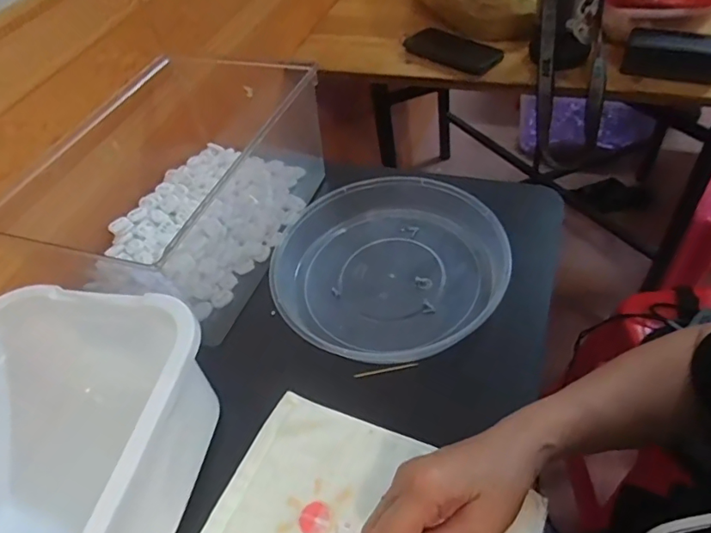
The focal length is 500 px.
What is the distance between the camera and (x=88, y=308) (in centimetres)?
41.9

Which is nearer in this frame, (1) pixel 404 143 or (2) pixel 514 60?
(2) pixel 514 60

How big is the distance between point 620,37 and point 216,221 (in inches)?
26.60

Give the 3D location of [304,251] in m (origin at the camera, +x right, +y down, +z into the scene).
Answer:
(-0.053, -0.016, 0.539)

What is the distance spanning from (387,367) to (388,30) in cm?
74.6

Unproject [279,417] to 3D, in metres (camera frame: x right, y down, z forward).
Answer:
(-0.065, 0.131, 0.443)

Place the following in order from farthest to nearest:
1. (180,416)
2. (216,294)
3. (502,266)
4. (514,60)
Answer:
(514,60)
(216,294)
(502,266)
(180,416)

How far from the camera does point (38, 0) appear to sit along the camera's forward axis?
1.653ft

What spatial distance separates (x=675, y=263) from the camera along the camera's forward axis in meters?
1.14

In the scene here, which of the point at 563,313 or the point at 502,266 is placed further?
the point at 563,313

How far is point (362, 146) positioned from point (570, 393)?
0.93 meters

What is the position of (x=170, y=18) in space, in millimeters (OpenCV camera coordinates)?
(-231, -312, 653)

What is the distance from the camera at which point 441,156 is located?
187.8 centimetres

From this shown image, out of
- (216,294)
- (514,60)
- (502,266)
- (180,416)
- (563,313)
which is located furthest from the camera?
(563,313)

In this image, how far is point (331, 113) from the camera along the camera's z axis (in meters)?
1.15

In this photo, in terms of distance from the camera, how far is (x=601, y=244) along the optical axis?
136.9 cm

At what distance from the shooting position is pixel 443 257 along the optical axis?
54.5cm

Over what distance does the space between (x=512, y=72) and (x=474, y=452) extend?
0.66 metres

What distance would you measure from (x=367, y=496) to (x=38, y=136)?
0.46 m

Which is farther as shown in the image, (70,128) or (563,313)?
(563,313)

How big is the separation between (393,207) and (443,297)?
14.1 centimetres

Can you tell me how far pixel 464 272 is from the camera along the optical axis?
0.52 m

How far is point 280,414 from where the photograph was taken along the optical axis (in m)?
0.45
